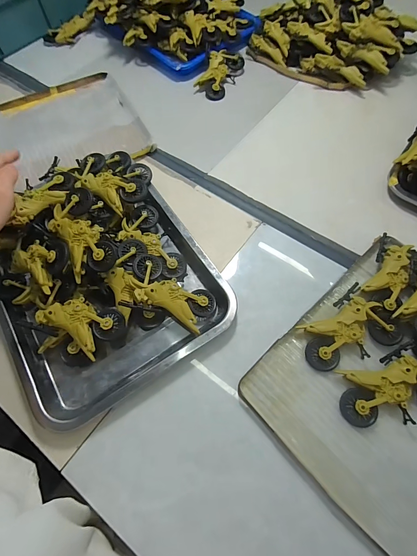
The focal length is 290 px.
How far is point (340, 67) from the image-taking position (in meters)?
0.540

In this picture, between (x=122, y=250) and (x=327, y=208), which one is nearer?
(x=122, y=250)

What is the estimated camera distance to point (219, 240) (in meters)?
0.438

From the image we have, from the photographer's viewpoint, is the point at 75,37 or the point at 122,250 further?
the point at 75,37

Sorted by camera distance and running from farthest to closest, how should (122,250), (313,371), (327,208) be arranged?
(327,208) → (122,250) → (313,371)

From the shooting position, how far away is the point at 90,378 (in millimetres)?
349

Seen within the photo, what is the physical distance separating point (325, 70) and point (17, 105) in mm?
601

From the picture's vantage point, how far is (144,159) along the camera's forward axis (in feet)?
1.647

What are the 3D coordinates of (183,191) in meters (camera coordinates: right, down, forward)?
(-0.041, -0.141, 0.473)

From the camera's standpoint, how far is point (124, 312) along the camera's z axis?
0.355 meters

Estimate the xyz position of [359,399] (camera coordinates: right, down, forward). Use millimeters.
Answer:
(166, 133, 318)

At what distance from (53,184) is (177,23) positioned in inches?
17.51

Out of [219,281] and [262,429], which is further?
[219,281]

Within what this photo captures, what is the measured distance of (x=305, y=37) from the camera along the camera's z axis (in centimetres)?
54.9

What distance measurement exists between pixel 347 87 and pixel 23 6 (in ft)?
2.276

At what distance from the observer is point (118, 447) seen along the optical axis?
32.1 cm

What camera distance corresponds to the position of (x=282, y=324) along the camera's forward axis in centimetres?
37.3

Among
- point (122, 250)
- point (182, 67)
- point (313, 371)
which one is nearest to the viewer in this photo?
point (313, 371)

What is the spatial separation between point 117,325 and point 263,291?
0.194 meters

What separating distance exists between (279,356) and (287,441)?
0.089m

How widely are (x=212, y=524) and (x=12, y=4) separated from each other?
0.963m

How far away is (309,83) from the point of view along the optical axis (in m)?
0.575

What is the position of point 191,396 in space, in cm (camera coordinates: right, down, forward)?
(-2.0, 13.7, 33.5)
